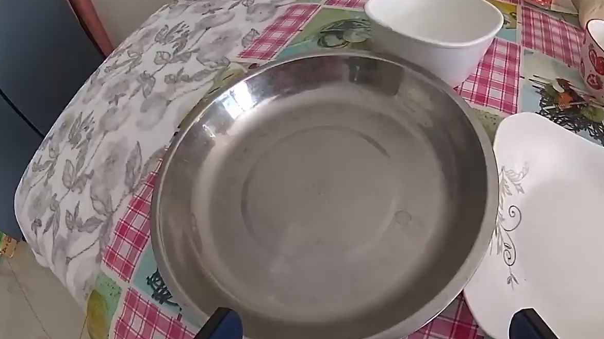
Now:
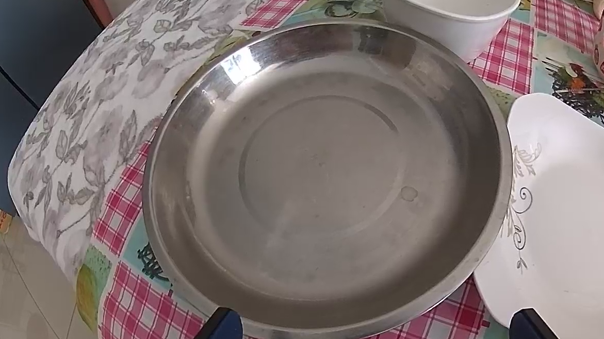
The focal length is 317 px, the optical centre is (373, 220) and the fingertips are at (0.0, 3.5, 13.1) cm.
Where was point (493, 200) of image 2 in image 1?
[481, 220]
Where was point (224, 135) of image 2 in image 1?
[226, 167]
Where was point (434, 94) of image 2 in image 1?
[424, 121]
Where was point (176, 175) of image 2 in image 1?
[182, 207]
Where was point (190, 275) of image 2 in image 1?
[197, 299]
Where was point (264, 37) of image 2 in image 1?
[261, 71]
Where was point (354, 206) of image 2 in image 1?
[353, 231]
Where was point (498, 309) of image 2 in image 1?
[489, 325]
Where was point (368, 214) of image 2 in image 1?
[366, 237]
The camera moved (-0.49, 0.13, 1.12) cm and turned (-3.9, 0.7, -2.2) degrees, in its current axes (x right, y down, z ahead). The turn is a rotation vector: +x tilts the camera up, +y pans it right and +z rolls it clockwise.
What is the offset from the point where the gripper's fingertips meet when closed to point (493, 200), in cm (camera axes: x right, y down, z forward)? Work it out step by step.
Match in image 1: (481, 220)
Lens distortion: small
Without the rotation = (481, 220) rotated by (3.9, -0.7, 2.2) degrees = (477, 203)
Parallax in x = 477 - 493 = -16 px
Pixels from centre = 477 - 373 = 104 px
Depth = (focal length × move right - pixels from centre × move ahead) / parallax = (317 × (-0.49) - 104 × 1.12) / (-16) = (-155.33 - 116.48) / (-16) = -271.81 / (-16) = 17.0 cm
Right of the camera ≈ 6.7 cm
Down from the camera ≈ -1.1 cm
Offset = (right, down, depth) - fingertips = (6.7, -1.1, 17.0) - (0.0, 3.5, 13.1) = (6.7, -4.6, 3.9) cm
Between the fingers? no
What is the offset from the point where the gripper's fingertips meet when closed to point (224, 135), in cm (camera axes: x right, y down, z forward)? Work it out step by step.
Match in image 1: (226, 167)
Lens distortion: too large to triangulate
Estimated depth ≈ 21.2 cm
Right of the camera ≈ -11.2 cm
Down from the camera ≈ -6.3 cm
Offset = (right, down, depth) - fingertips = (-11.2, -6.3, 21.2) - (0.0, 3.5, 13.1) = (-11.2, -9.8, 8.1) cm
Between the fingers? no
